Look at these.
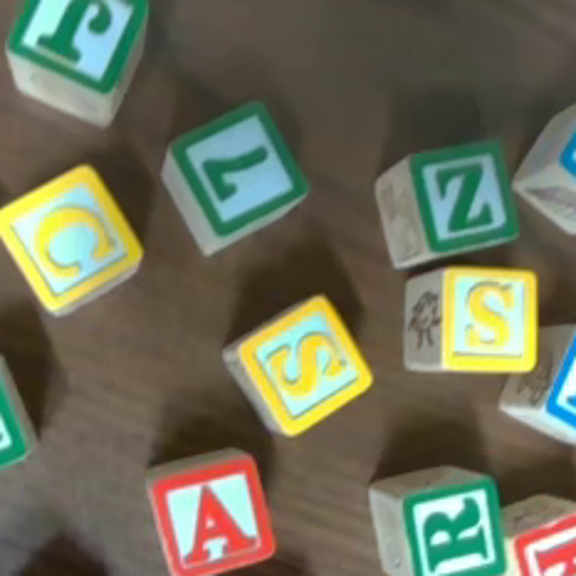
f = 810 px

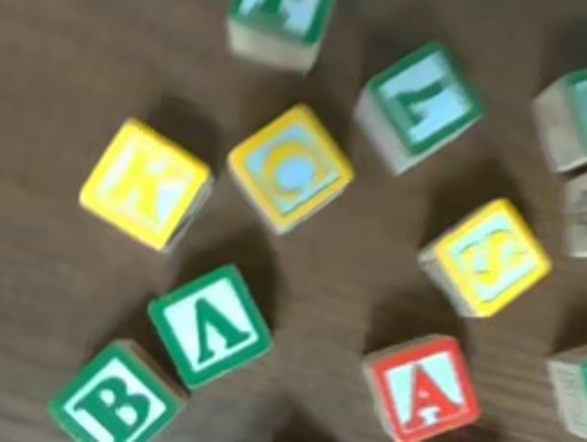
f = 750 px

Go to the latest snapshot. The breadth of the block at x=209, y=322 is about 3 cm.
